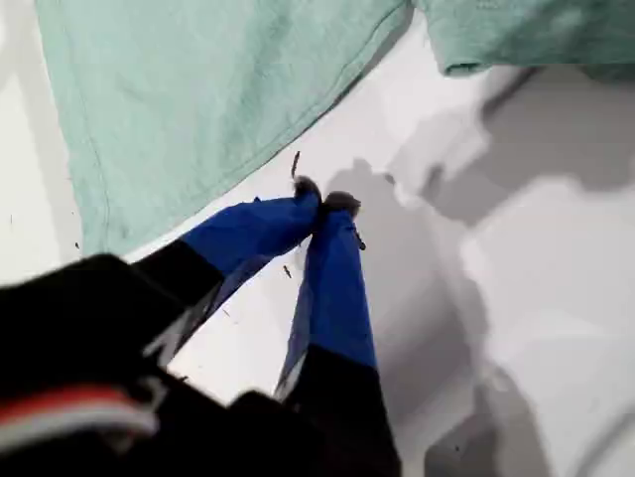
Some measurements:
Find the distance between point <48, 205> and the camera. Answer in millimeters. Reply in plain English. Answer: That's 327 millimeters.
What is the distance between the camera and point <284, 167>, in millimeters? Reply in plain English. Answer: Depth: 232 millimeters.
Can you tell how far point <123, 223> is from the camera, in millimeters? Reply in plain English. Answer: I'd estimate 290 millimeters.
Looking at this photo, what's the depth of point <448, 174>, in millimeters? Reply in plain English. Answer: That's 191 millimeters.
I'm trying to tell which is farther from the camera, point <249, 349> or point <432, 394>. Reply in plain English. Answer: Point <249, 349> is farther.
